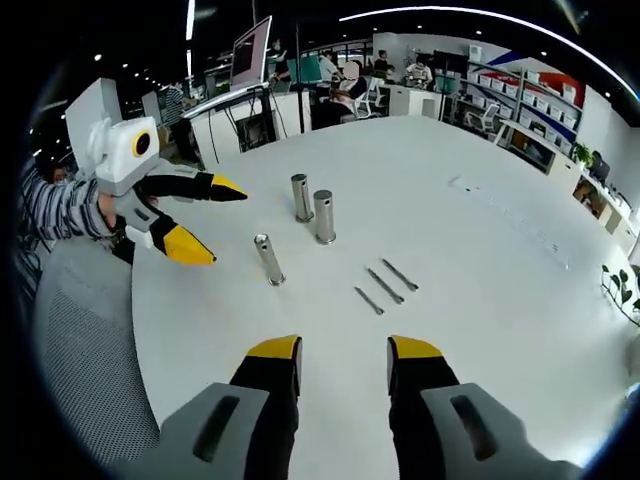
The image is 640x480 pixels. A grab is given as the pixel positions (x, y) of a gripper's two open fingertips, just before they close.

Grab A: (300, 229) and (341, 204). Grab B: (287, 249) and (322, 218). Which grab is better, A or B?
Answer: A

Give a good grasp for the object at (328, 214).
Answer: [[306, 218], [342, 215]]

